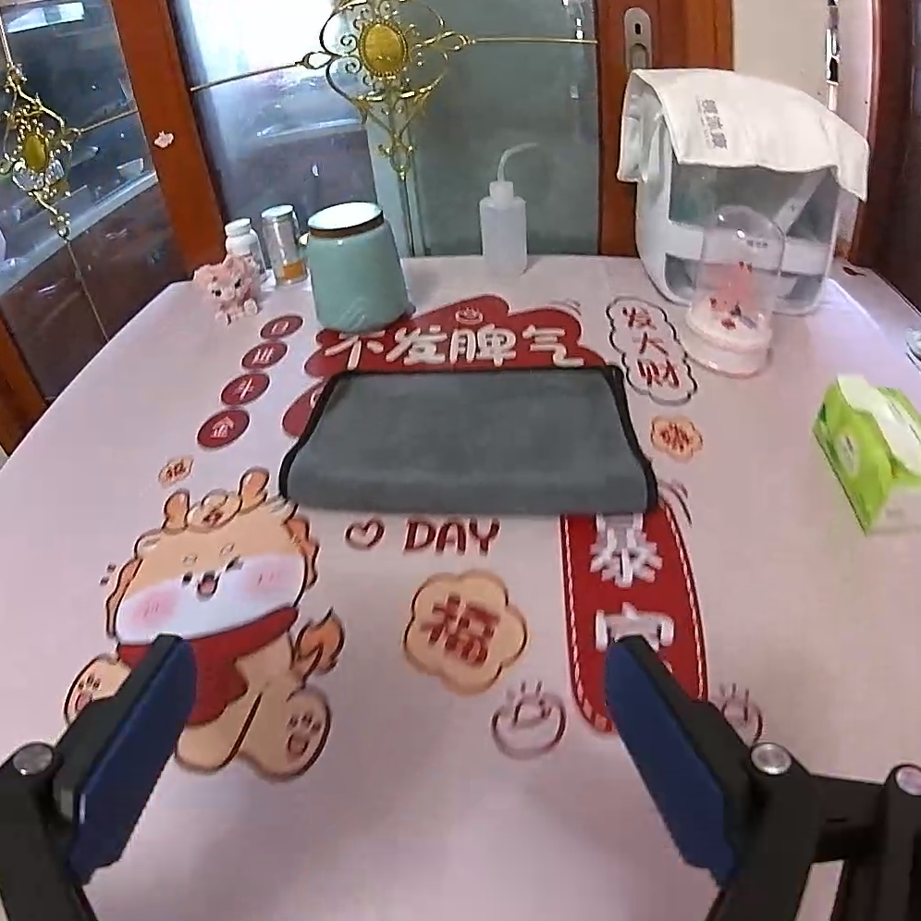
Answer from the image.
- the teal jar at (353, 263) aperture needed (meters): 0.11
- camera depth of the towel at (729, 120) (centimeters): 44
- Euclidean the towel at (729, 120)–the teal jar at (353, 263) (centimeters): 46
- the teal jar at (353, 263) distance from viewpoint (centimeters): 59
